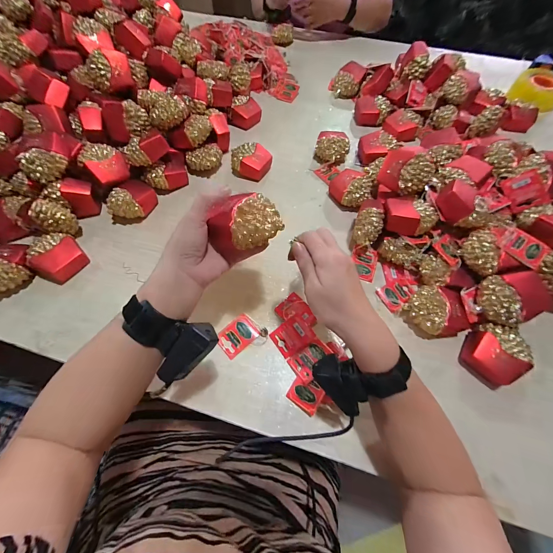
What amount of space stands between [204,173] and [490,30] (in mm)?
2132

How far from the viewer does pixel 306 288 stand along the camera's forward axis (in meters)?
0.281

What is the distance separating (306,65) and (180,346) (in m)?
0.884

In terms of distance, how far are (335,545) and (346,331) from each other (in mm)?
402

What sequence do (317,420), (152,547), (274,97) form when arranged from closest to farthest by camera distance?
(152,547)
(317,420)
(274,97)

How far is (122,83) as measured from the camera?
527 mm

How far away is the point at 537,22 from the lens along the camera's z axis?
1530 millimetres

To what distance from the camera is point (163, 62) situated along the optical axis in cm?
56.6

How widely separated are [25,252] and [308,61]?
0.873 metres

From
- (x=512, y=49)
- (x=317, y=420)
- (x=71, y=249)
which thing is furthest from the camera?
(x=512, y=49)

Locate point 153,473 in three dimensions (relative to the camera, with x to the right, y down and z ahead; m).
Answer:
(-0.205, 0.326, 0.434)

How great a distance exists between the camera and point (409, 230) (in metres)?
0.425

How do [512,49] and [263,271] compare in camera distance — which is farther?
[512,49]

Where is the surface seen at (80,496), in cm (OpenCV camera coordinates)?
(-17.3, 19.4, 23.1)

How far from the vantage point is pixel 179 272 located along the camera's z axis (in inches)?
10.88

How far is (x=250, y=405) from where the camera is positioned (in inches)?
14.74

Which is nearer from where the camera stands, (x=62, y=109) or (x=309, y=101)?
(x=62, y=109)

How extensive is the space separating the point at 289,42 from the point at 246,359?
96.1cm

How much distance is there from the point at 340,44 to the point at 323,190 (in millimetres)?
607

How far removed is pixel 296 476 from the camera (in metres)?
0.464

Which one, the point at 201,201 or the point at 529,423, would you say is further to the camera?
the point at 529,423

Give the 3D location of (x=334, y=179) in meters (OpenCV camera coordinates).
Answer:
(0.117, -0.195, 0.520)

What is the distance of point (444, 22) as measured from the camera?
1.632 metres
